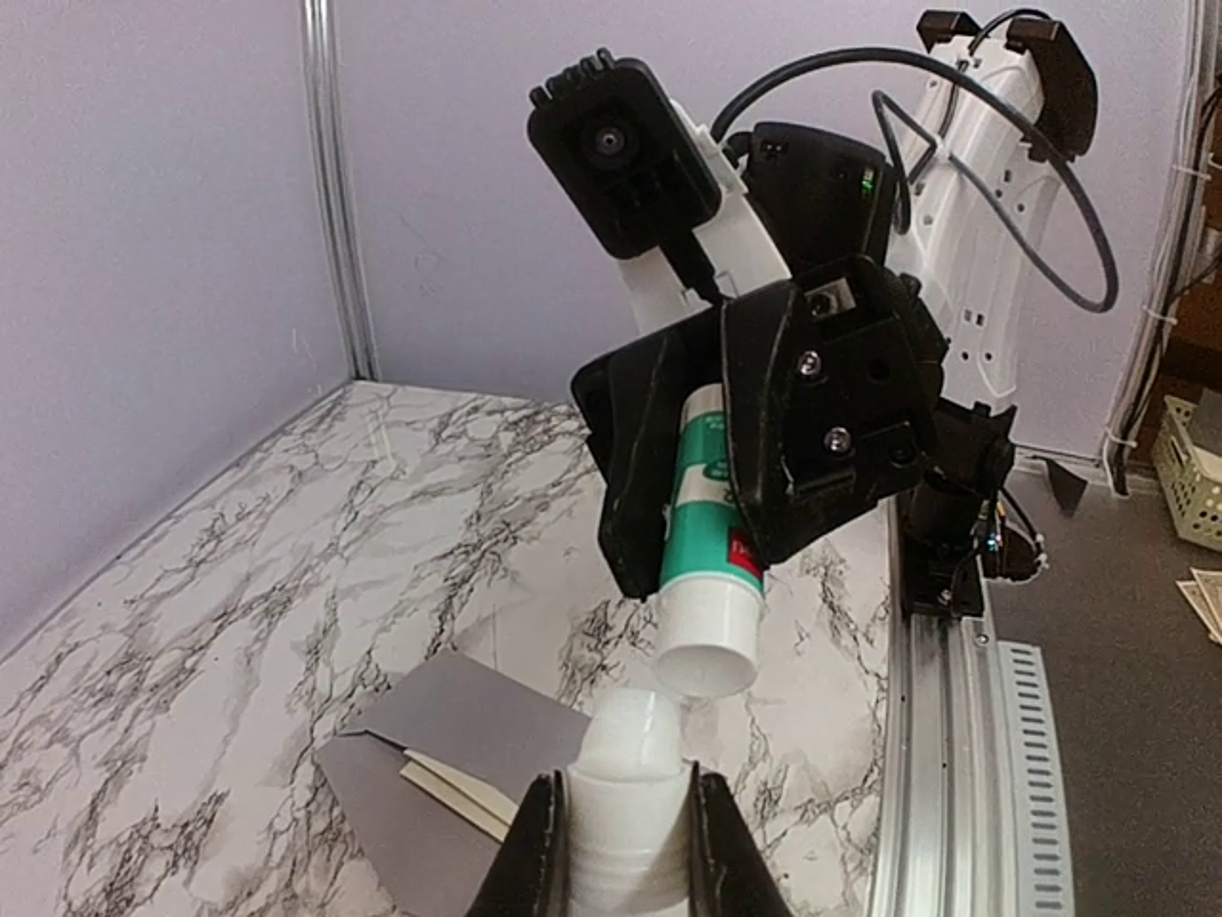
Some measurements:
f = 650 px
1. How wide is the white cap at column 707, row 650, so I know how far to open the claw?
1.6 centimeters
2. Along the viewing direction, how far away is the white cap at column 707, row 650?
10.1 centimeters
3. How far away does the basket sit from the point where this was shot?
51.9 centimeters
